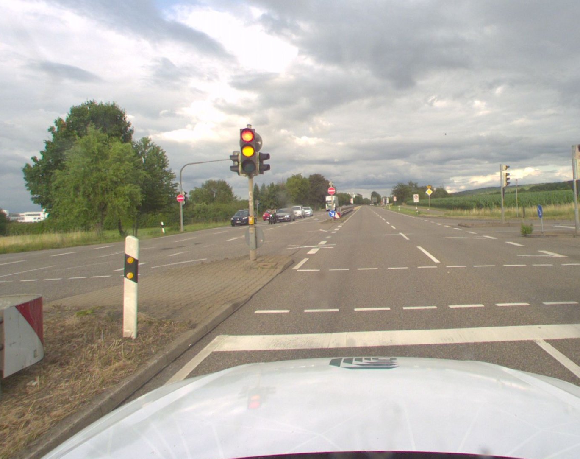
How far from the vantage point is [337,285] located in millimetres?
7807

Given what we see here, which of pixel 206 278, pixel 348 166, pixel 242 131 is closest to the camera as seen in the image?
pixel 206 278

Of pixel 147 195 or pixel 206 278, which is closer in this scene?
pixel 206 278

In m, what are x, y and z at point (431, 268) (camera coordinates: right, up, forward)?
(3.25, -0.89, 9.07)

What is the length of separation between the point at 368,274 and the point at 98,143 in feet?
103

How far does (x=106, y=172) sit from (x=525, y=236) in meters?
31.8

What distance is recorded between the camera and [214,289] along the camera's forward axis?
26.2 ft

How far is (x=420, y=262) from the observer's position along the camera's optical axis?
33.1 ft

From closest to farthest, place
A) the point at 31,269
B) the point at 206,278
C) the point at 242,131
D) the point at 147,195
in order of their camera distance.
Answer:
1. the point at 206,278
2. the point at 242,131
3. the point at 31,269
4. the point at 147,195

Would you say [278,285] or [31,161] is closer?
[278,285]

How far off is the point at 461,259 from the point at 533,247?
421 centimetres

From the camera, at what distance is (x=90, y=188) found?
33.1 meters

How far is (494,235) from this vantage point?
1753 centimetres

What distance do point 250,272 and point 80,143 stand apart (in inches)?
1124

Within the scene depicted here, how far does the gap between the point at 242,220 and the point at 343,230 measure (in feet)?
62.6

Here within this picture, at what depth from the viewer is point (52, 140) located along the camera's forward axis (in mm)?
39559

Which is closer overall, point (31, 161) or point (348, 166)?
point (348, 166)

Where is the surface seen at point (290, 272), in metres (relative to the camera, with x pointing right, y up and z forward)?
(0.07, -0.96, 9.63)

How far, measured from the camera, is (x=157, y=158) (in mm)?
41093

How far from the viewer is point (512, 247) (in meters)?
12.9

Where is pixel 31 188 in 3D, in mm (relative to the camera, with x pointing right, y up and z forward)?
(-20528, 3454, 37210)

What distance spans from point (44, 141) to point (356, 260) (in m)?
36.2

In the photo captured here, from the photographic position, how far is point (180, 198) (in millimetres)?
36998
